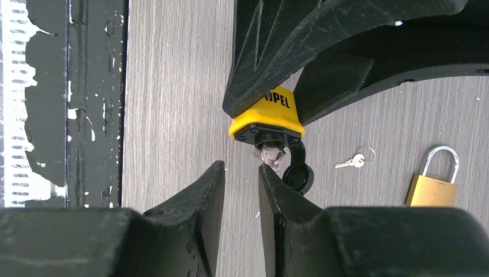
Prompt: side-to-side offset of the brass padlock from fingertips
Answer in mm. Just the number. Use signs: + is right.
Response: +267

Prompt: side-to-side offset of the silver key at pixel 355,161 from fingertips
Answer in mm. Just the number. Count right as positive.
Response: +156

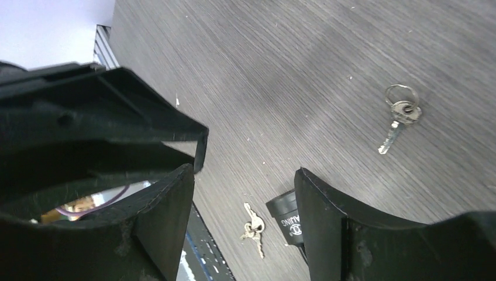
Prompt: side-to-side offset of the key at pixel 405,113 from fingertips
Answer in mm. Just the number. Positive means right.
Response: +116

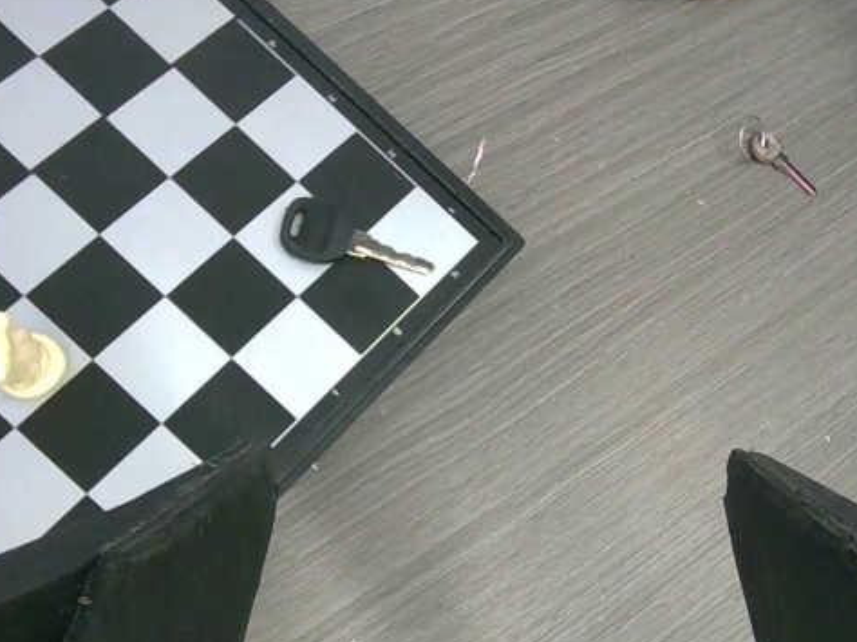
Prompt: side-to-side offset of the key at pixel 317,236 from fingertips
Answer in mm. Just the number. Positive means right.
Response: -75

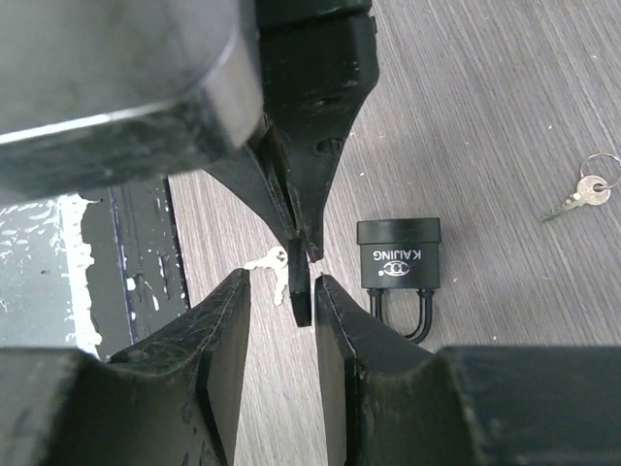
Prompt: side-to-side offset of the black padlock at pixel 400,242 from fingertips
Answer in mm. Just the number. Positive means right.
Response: +77

